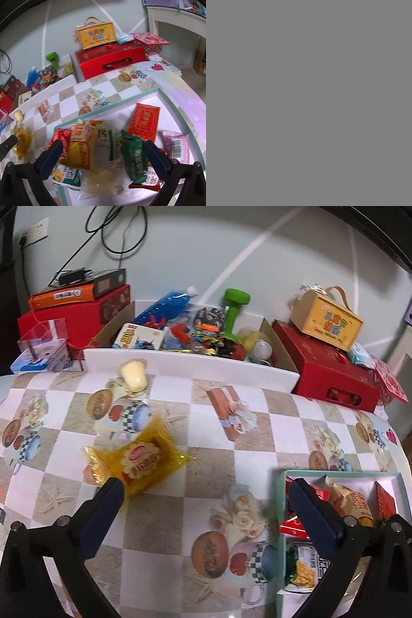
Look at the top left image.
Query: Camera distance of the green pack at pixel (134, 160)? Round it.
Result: 11 cm
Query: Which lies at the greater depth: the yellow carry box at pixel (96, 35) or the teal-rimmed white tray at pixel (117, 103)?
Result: the yellow carry box
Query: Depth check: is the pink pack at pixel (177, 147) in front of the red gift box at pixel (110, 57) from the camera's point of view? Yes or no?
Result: yes
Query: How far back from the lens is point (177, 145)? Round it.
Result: 12 cm
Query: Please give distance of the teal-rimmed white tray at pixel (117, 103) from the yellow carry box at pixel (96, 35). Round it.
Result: 43 cm
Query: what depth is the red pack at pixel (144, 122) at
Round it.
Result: 17 cm
